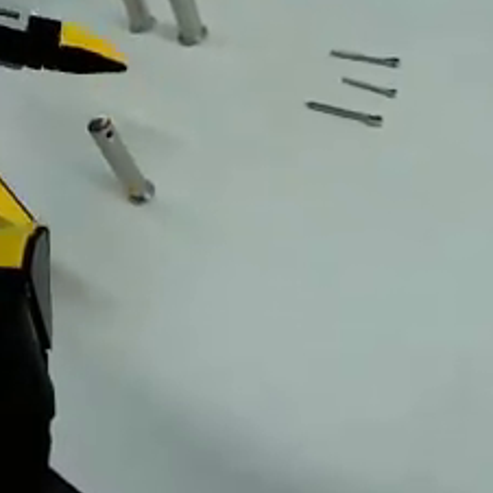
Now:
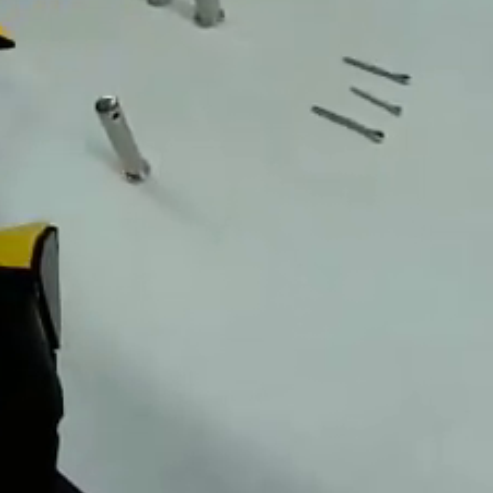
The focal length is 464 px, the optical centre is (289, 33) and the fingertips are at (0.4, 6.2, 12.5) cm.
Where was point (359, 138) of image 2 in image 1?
[355, 125]
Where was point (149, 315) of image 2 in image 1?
[164, 328]
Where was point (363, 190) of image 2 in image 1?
[362, 177]
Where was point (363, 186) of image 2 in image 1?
[361, 173]
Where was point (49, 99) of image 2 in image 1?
[44, 131]
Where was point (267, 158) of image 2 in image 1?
[266, 159]
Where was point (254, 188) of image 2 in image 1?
[256, 191]
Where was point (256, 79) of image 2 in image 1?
[246, 86]
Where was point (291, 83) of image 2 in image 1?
[282, 85]
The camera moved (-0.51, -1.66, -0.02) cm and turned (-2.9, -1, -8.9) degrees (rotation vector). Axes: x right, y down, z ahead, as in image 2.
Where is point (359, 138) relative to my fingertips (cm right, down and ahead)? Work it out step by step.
Match in image 1: (355, 125)
Lens distortion: small
Without the rotation = (355, 125) rotated by (2.9, 1, 8.9) degrees = (349, 111)
Disparity in y = 111 - 138 = -27 px
Pixels from centre = 111 - 33 = 78 px
Depth = (focal length * move down - pixels from centre * move ahead) / disparity = (464 * (-1.66) - 78 * (-0.02)) / (-27) = (-770.24 - (-1.56)) / (-27) = -768.68 / (-27) = 28.5 cm
Right of the camera: about 4.4 cm
Down from the camera: about 6.6 cm
Offset = (right, down, depth) - fingertips = (4.4, 6.6, 28.5) - (0.4, 6.2, 12.5) = (4.0, 0.4, 16.0) cm
Between the fingers? no
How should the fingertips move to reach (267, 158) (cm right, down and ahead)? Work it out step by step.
Match in image 1: (266, 159)
Lens distortion: small
Without the rotation = (266, 159) rotated by (2.9, 1, 8.9) degrees = (257, 130)
Disparity in y = 130 - 158 = -28 px
Pixels from centre = 130 - 33 = 97 px
Depth = (focal length * move down - pixels from centre * move ahead) / disparity = (464 * (-1.66) - 97 * (-0.02)) / (-28) = (-770.24 - (-1.94)) / (-28) = -768.3 / (-28) = 27.4 cm
Right of the camera = (x - centre x) * depth / focal length = (267 - 289) * 27.4 / 464 = -1.3 cm
Down from the camera = (y - centre y) * depth / focal length = (158 - 33) * 27.4 / 464 = 7.4 cm
Offset = (right, down, depth) - fingertips = (-1.3, 7.4, 27.4) - (0.4, 6.2, 12.5) = (-1.7, 1.2, 14.9) cm
Between the fingers? no
